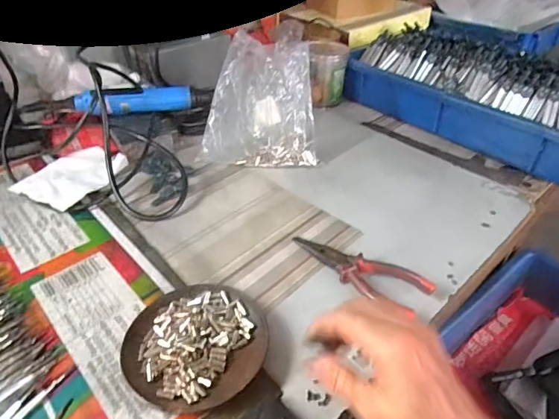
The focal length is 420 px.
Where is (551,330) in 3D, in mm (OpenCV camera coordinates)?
(366, 163, 568)

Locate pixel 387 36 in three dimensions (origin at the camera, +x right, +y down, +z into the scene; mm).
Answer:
(193, -311, 757)

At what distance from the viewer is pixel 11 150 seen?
592mm

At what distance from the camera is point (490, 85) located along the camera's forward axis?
626 mm

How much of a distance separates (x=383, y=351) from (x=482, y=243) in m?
0.281

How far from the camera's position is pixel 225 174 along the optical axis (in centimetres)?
56.8

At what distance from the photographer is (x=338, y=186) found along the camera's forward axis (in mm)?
552

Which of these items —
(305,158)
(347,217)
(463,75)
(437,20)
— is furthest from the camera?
(437,20)

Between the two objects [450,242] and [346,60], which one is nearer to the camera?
[450,242]

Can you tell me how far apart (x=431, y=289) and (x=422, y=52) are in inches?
17.88

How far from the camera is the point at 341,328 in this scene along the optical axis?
0.274 m

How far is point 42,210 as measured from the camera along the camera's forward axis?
1.637ft

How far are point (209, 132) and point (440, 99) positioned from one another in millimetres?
339

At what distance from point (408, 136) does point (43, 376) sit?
0.580 meters

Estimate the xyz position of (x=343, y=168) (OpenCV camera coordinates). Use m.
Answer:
(0.088, -0.056, 0.585)

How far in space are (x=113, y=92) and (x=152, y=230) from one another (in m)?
0.268

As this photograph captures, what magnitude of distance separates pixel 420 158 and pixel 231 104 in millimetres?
285

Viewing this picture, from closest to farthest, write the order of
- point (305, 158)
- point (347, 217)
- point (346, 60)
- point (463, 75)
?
1. point (347, 217)
2. point (305, 158)
3. point (463, 75)
4. point (346, 60)

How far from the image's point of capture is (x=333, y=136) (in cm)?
65.2

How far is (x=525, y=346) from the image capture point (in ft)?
1.816

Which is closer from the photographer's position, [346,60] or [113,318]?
[113,318]

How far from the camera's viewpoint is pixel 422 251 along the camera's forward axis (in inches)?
18.08

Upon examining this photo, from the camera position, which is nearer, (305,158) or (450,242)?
(450,242)
